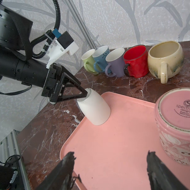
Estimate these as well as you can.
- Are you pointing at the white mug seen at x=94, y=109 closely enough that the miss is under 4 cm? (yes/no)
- No.
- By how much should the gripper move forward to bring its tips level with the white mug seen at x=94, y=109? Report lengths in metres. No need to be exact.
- 0.21 m.
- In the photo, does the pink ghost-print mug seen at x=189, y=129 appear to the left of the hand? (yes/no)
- No.
